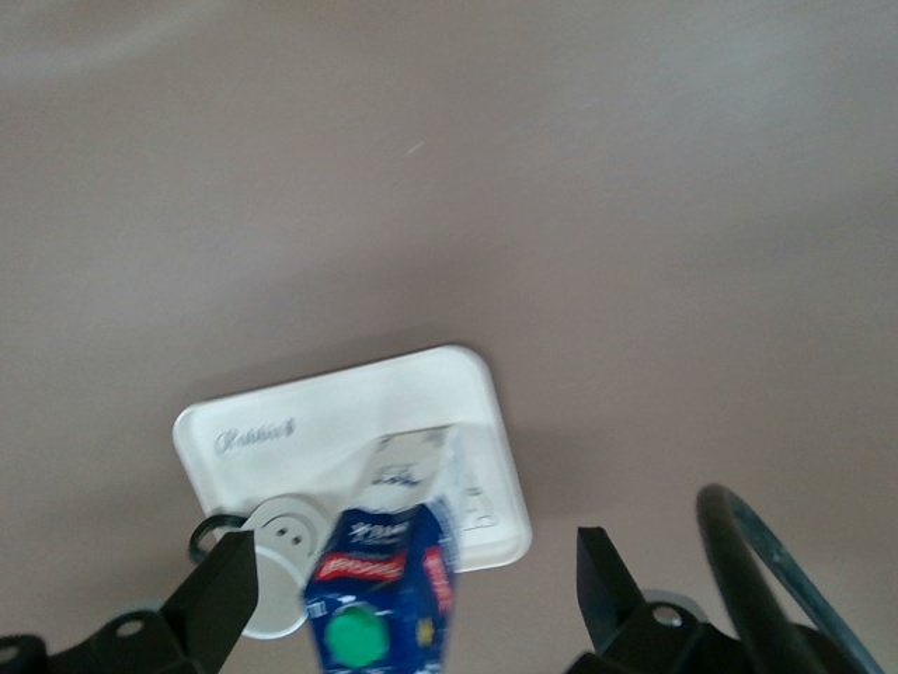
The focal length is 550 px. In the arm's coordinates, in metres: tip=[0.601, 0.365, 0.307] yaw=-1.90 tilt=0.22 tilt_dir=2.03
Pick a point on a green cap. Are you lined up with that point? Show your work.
Green cap: at (357, 638)
Where the gripper would land: (493, 311)
Offset right in the picture ~ -0.060 m
Offset up in the picture ~ -0.143 m
Picture right, in the arm's axes = (cos(yaw), sin(yaw)) = (cos(-1.90), sin(-1.90)) = (-0.323, -0.946)
Picture up, in the arm's axes = (-sin(yaw), cos(yaw)) = (0.946, -0.323)
Move = offset right * picture right + offset up * picture up = -0.060 * (-0.323, -0.946) + (-0.143) * (0.946, -0.323) = (-0.116, 0.103) m
Goal = tip + move = (0.601, 0.365) + (-0.116, 0.103) = (0.485, 0.468) m
Length of the move = sqrt((-0.116)**2 + 0.103**2) = 0.155 m
Lined up (within 0.02 m)? 0.155 >= 0.02, so no
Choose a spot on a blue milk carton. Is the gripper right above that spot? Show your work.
Blue milk carton: at (382, 586)
Where the gripper would land: (493, 311)
Offset right in the picture ~ -0.049 m
Offset up in the picture ~ -0.120 m
Picture right, in the arm's axes = (cos(yaw), sin(yaw)) = (cos(-1.90), sin(-1.90)) = (-0.323, -0.946)
Picture up, in the arm's axes = (-sin(yaw), cos(yaw)) = (0.946, -0.323)
Move = offset right * picture right + offset up * picture up = -0.049 * (-0.323, -0.946) + (-0.120) * (0.946, -0.323) = (-0.098, 0.085) m
Goal = tip + move = (0.601, 0.365) + (-0.098, 0.085) = (0.503, 0.450) m
Length of the move = sqrt((-0.098)**2 + 0.085**2) = 0.130 m
Lined up (within 0.02 m)? 0.130 >= 0.02, so no
